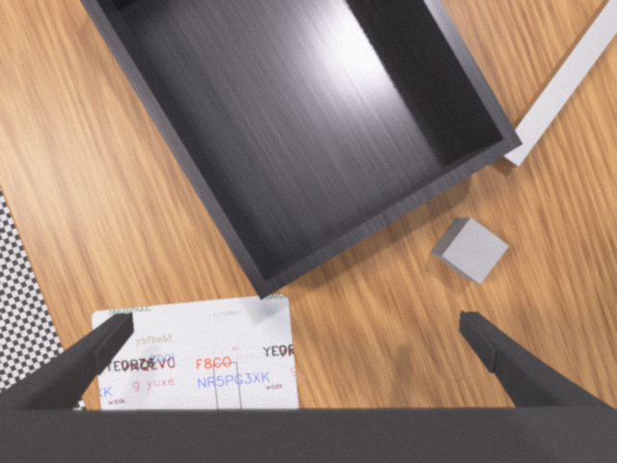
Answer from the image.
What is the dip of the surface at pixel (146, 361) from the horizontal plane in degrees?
0 deg

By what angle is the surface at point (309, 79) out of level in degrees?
0 deg

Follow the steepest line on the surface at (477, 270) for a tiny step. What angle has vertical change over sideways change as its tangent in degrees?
0 deg

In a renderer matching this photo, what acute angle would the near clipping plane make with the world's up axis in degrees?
88 deg

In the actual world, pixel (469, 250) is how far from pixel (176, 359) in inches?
5.2 inches

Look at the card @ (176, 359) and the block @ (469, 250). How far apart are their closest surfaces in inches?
2.6 inches

